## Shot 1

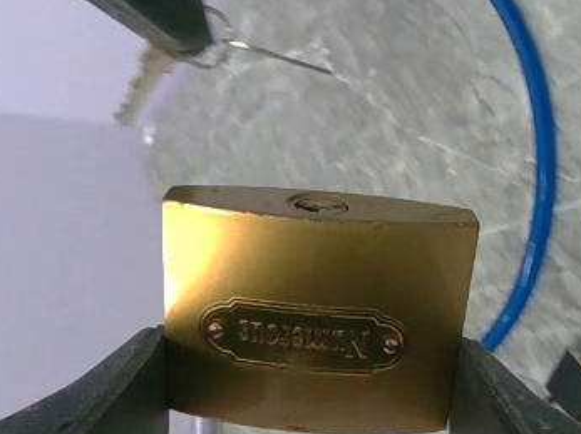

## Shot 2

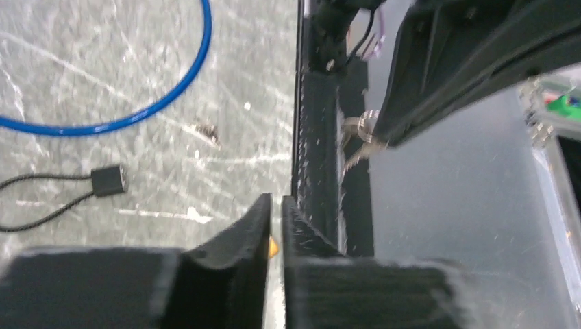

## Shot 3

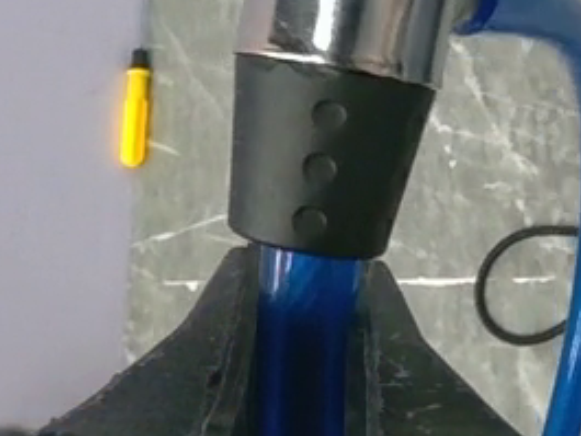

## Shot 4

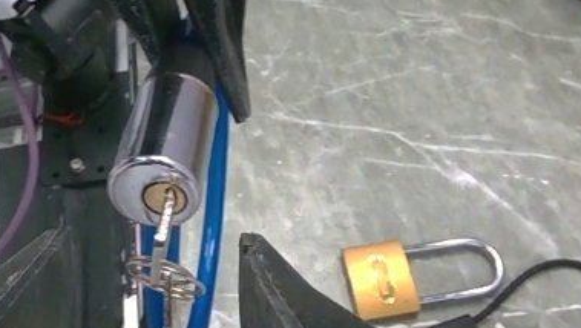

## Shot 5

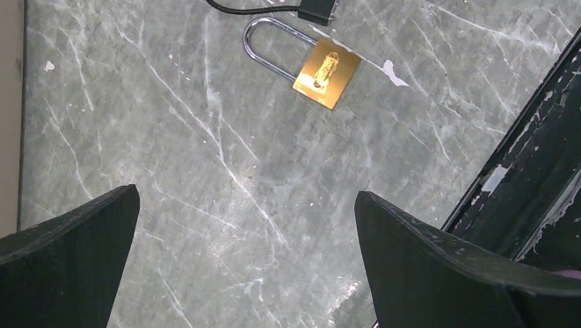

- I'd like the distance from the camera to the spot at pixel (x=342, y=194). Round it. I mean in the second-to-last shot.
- 56 cm
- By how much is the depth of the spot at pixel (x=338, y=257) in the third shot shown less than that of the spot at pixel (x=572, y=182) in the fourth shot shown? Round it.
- 46 cm
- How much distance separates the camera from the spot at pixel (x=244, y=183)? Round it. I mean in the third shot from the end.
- 11 cm
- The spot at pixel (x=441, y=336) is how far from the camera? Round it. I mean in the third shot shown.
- 55 cm
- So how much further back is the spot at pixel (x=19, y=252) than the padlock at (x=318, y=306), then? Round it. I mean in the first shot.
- 72 cm
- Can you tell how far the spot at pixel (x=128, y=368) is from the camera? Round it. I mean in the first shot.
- 12 cm
